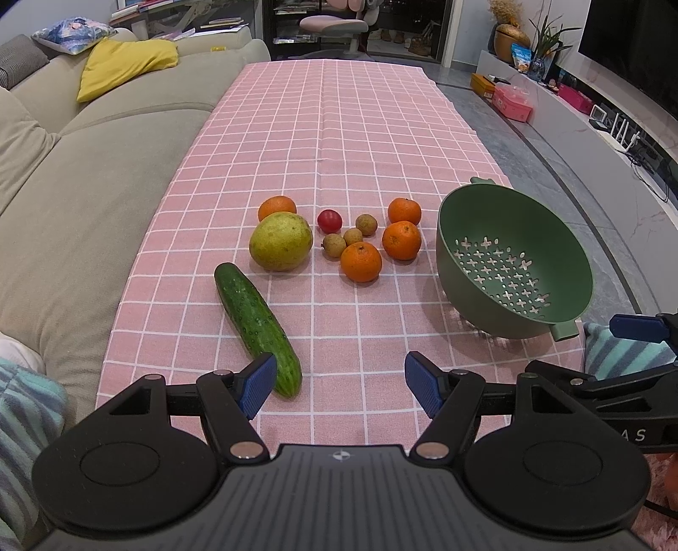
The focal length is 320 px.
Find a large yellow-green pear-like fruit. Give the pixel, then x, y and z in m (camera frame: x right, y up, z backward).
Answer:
(280,240), at (-0.060, 0.041, -0.308)

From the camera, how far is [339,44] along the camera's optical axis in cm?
193.0

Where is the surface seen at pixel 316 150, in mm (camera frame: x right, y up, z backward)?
(-41, 219, -497)

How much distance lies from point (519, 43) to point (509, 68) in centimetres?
23.8

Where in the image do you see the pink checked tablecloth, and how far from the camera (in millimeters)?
(339, 127), 552 millimeters

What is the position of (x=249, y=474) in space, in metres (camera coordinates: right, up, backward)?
(-0.018, -0.037, -0.052)

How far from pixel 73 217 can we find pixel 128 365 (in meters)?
0.333

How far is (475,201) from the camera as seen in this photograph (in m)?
0.332

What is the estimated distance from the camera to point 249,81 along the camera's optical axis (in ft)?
2.393

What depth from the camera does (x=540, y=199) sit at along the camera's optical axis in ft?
3.671

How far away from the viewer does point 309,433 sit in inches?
9.70

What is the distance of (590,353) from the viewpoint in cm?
27.9

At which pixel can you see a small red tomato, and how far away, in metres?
(330, 220), 0.369 metres

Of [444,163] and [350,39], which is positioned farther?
[350,39]

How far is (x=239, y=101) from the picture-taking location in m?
0.634

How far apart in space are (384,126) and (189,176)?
1.222 ft

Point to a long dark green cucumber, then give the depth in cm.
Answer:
(257, 328), 26.7 cm

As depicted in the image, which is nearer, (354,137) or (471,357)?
(471,357)

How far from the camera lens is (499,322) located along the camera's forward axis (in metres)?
0.248

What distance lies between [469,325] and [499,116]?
190.6 centimetres

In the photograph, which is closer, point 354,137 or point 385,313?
point 385,313

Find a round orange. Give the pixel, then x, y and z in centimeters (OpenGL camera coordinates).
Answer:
(276, 208), at (-7.3, 8.4, -35.1)
